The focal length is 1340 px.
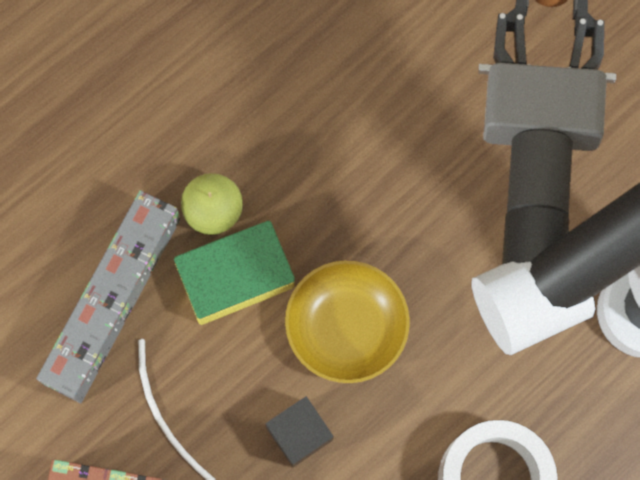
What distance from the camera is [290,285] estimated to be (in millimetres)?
1322

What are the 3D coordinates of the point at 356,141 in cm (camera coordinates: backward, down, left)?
(-138.1, -10.2, -3.8)

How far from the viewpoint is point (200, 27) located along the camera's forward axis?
140.7cm

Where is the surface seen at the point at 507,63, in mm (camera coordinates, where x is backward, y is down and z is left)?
(-1148, -151, -161)

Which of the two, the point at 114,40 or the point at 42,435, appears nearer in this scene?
the point at 42,435

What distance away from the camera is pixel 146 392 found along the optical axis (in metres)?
1.31

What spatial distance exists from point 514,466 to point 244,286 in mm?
317

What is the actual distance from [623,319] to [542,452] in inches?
6.18

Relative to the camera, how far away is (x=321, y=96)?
4.566 ft

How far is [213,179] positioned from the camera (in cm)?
131.5

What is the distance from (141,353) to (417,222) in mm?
307

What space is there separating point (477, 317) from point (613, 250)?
12.54 inches

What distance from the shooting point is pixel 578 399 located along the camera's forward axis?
4.339 ft

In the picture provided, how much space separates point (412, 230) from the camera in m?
1.36

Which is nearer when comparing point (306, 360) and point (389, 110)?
point (306, 360)

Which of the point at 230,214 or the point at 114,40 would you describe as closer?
the point at 230,214

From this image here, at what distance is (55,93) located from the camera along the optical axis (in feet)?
4.55
